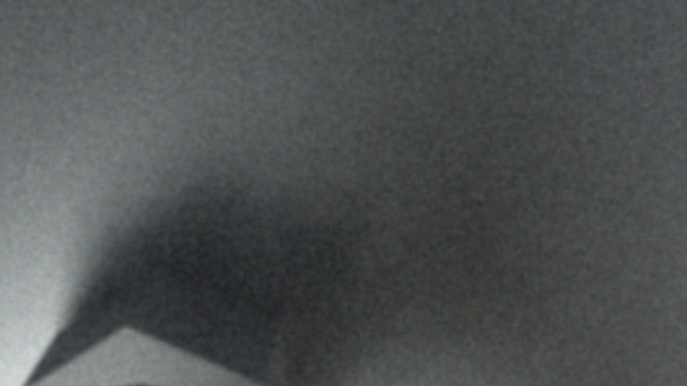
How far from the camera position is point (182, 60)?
0.453 feet

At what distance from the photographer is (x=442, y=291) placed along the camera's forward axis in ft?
0.48

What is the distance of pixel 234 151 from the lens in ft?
0.47

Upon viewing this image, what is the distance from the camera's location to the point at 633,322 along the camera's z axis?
14.7 cm
